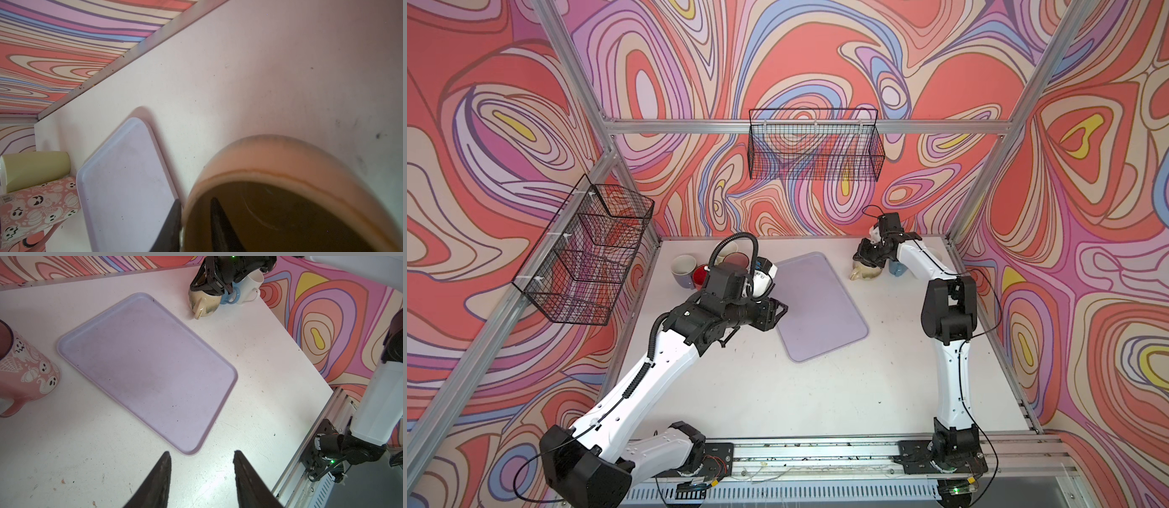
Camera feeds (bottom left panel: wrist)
I'm trying to figure out if the spot at pixel (191,433) or the white mug at (251,287) is closer to the camera. Which? Closer: the spot at pixel (191,433)
I'm trying to figure out if the lilac tray at (148,370) or the spot at pixel (202,494) is closer to the camera. Which? Closer: the spot at pixel (202,494)
I'm trying to figure out if the spot at pixel (230,312) or the spot at pixel (82,406) is closer to the camera. Which? Closer: the spot at pixel (82,406)
I'm trying to figure out if the spot at pixel (241,446) or the spot at pixel (172,291) is closer to the camera. Which? Closer: the spot at pixel (241,446)
Can you estimate how far the white mug at (251,287) is from the lilac tray at (148,370)? Straight line: 0.43m.
Find the distance between the spot at pixel (139,354) and the camera. 0.36m, roughly.
How far would I have to move to get from the spot at pixel (230,312) to the spot at pixel (172,291) in a straight line? They're about 0.22m apart.
